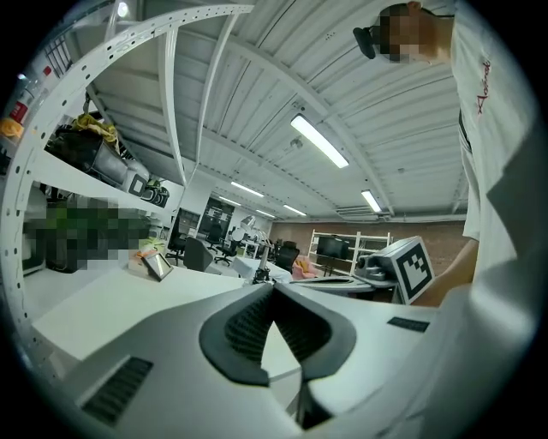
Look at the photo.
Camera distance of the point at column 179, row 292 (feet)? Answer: ~1.2 feet
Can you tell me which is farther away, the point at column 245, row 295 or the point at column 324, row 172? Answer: The point at column 324, row 172
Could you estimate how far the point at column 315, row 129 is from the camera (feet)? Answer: ~4.7 feet
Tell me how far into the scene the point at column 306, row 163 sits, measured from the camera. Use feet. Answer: ~9.0 feet
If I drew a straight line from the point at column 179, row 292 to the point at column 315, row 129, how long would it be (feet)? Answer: ~6.5 feet
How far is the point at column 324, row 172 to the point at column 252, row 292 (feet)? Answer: ~10.7 feet
